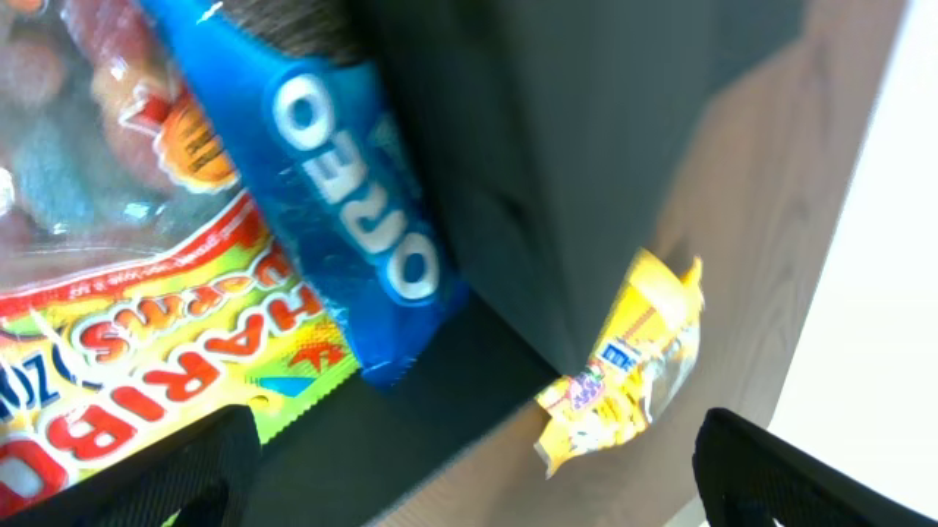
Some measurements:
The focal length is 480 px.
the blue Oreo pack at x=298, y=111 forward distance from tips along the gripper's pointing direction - 4.1cm
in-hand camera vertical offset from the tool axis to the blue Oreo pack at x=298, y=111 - 5.6cm up
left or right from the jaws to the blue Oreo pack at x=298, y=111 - left
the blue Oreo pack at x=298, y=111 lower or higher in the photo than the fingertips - higher
